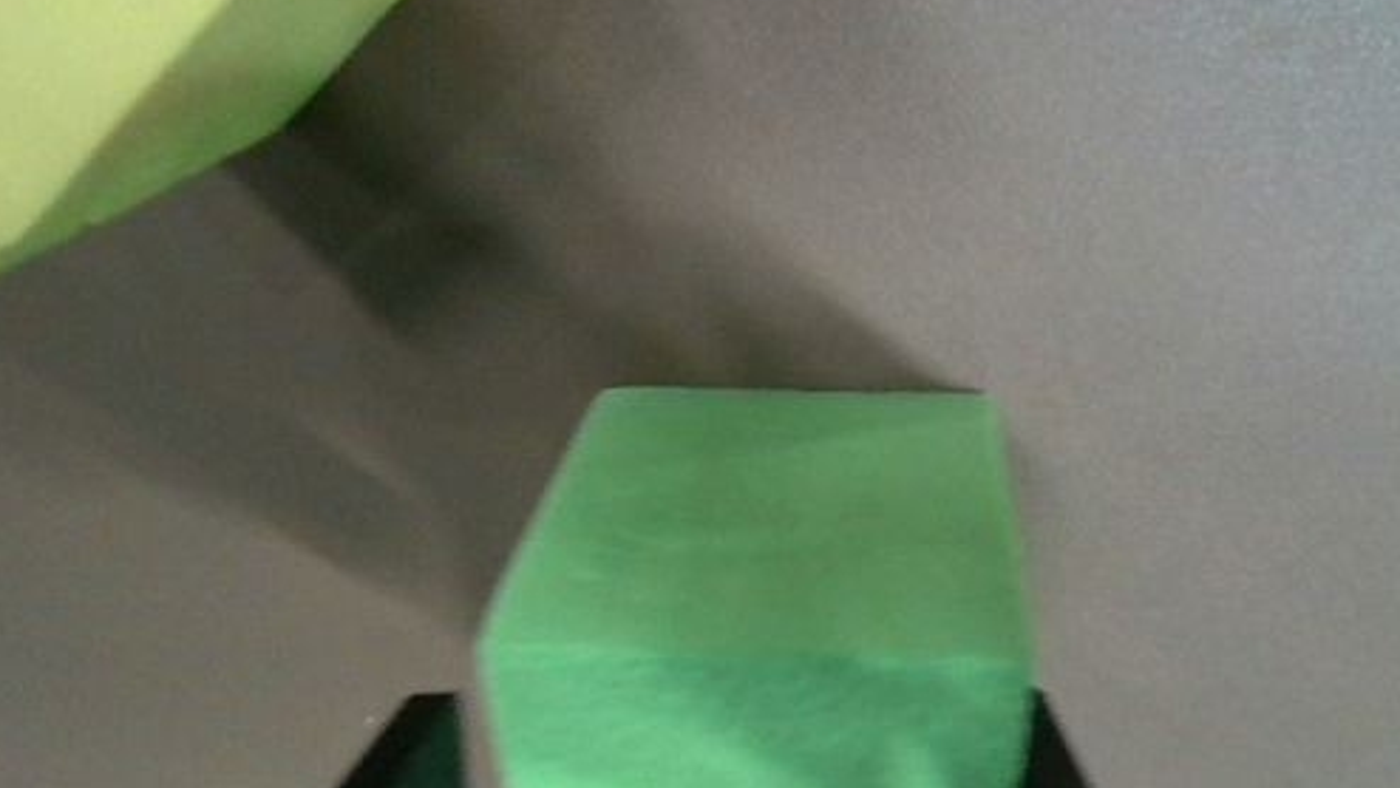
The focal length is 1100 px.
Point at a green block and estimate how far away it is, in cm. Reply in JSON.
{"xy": [758, 670], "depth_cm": 11.3}
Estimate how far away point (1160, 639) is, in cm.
17.9
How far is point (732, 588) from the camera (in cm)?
12.1
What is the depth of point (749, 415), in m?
0.157
